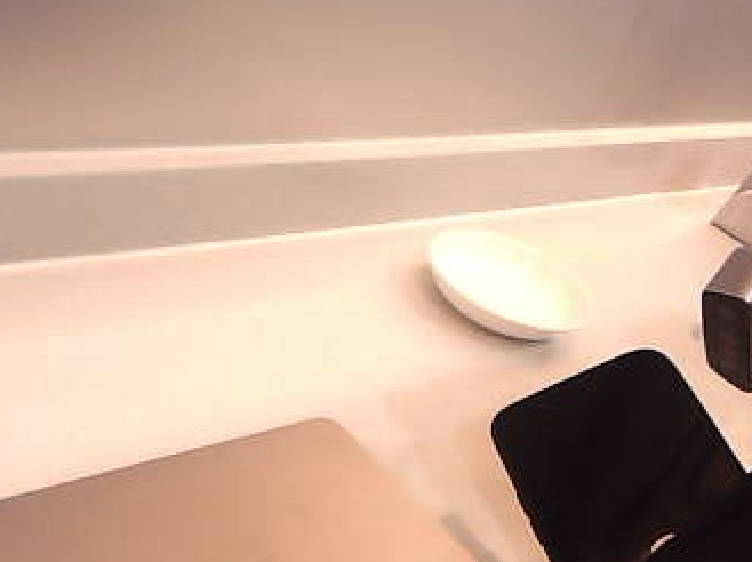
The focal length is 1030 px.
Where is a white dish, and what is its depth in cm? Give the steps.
Location: (506, 284)
Opposite edges: (431, 242), (574, 328)
Size in the image = √((574 − 431)² + (328 − 242)²) = 167 px
True size ≈ 9.8 cm
Distance from the camera = focal length × true size / size in the image = 1030 × 9.8 / 167 = 60.4 cm
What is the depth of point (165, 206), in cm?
55.0
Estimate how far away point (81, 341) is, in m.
0.479
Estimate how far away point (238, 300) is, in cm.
54.5
